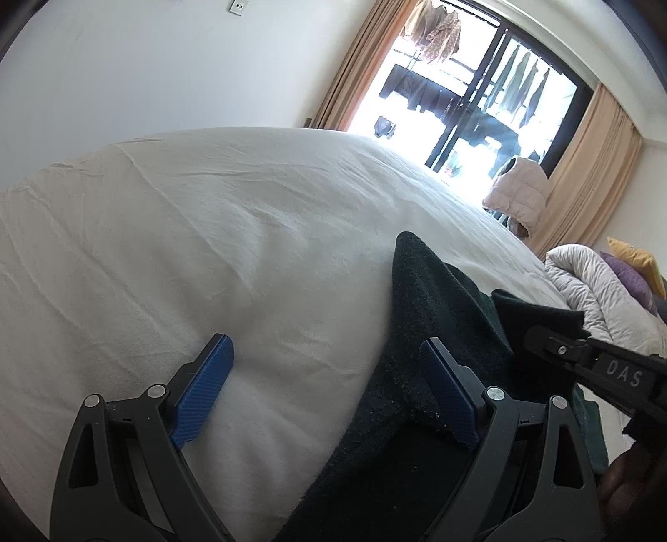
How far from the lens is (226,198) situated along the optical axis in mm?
224

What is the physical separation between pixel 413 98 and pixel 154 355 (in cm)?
324.9

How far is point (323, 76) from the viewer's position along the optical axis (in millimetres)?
1652

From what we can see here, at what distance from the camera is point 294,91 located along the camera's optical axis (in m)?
1.52

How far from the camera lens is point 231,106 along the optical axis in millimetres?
1166

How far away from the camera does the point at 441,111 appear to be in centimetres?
226.5

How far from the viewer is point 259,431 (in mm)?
99

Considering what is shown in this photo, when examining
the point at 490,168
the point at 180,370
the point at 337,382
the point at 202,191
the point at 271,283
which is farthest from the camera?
the point at 490,168

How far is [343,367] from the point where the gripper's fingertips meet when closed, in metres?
0.03

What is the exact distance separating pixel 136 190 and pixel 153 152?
84 millimetres

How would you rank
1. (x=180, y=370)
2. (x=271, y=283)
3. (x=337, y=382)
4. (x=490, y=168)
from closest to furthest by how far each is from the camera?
(x=180, y=370) → (x=337, y=382) → (x=271, y=283) → (x=490, y=168)

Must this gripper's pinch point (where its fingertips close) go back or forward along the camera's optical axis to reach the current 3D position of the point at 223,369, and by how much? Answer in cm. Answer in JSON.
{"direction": "back", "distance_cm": 2.5}

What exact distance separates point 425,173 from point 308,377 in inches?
42.39

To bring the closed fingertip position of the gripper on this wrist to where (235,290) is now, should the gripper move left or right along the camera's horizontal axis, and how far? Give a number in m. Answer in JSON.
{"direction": "left", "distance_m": 0.057}

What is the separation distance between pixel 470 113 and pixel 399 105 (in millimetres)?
929

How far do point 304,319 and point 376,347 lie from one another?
5.5 cm

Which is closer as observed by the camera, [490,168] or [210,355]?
[210,355]

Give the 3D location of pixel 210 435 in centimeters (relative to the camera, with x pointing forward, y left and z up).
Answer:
(8.7, 5.1, -7.3)

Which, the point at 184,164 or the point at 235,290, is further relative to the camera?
the point at 184,164

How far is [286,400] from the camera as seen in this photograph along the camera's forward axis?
0.12m

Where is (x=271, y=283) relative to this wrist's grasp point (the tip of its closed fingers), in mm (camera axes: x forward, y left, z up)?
(43, 37, 24)

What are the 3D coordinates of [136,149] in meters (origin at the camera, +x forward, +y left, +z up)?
(0.213, 0.218, 0.137)

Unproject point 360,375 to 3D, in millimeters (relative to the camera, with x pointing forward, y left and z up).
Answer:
(148, -21, -66)

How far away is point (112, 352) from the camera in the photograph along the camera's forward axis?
88 millimetres

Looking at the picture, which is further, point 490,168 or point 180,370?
point 490,168

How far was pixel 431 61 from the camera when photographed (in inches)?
77.94

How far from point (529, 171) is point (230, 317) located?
7.470ft
